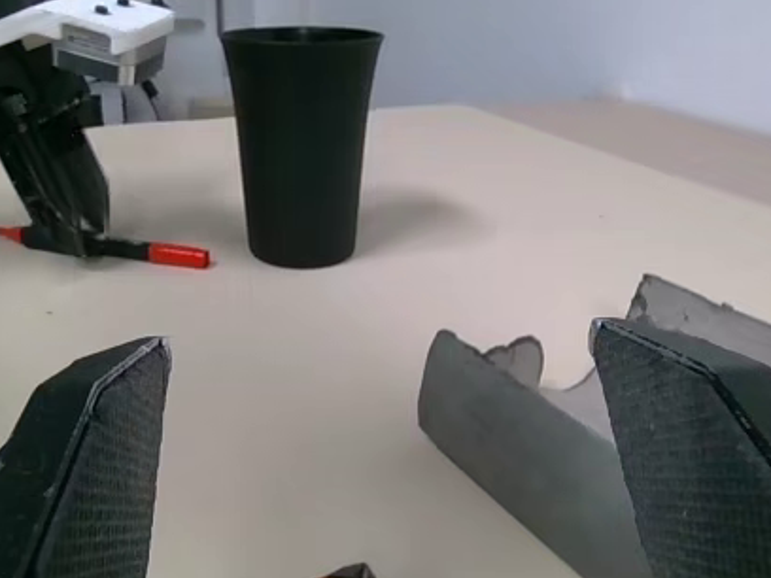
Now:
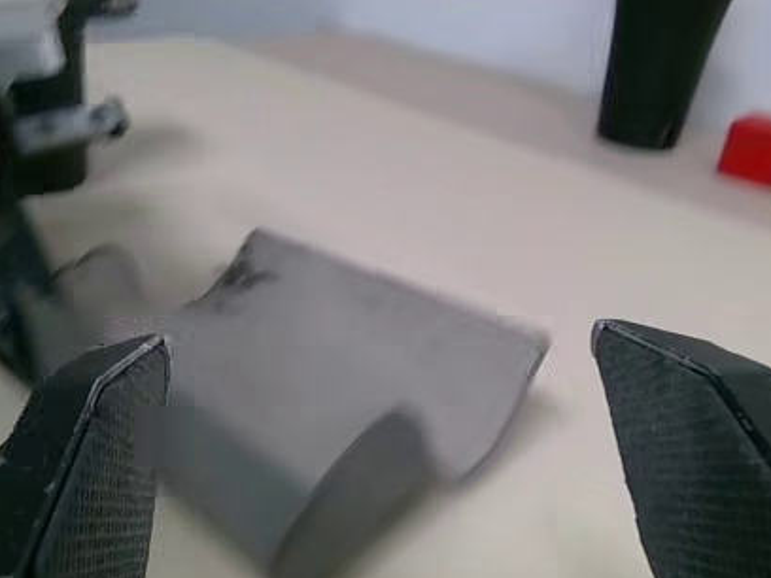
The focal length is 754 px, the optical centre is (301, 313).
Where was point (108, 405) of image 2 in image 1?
on the gripper
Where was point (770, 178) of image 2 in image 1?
out of view
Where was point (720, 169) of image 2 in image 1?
out of view
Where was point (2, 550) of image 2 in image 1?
on the gripper
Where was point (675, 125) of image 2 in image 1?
out of view
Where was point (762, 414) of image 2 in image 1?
on the gripper
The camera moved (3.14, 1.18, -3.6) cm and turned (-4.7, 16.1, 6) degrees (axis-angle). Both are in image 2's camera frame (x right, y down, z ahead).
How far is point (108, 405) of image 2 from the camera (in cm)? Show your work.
Same point in image 1: it moves with the camera, so can't triangulate
Estimated depth ≈ 7.8 cm
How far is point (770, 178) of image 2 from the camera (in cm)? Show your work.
Same point in image 1: out of view, so can't triangulate
Estimated depth ≈ 49.4 cm
